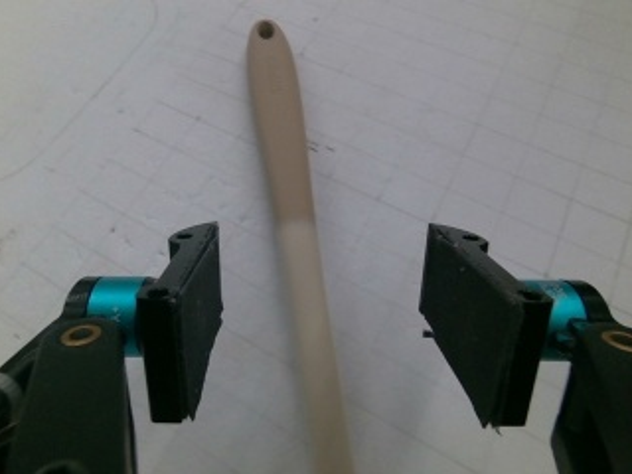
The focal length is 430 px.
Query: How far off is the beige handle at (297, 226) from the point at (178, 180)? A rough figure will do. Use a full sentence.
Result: distance from the point at (178, 180) to the beige handle at (297, 226) is roughly 0.06 metres
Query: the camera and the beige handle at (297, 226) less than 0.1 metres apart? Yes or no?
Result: no
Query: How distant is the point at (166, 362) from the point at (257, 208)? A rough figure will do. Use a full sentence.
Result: The actual distance between the point at (257, 208) and the point at (166, 362) is close to 0.12 metres.
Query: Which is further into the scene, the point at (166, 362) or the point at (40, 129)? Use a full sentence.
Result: Comparing how far the point at (166, 362) and the point at (40, 129) are from the camera, the farther is the point at (40, 129).
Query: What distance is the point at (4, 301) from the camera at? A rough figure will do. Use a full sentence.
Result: The point at (4, 301) lies at roughly 0.16 metres from the camera.
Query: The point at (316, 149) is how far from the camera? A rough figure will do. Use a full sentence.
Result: The point at (316, 149) has a depth from the camera of 0.20 metres.
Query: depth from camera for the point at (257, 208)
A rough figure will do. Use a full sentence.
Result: The z-distance from the camera to the point at (257, 208) is 0.19 metres.
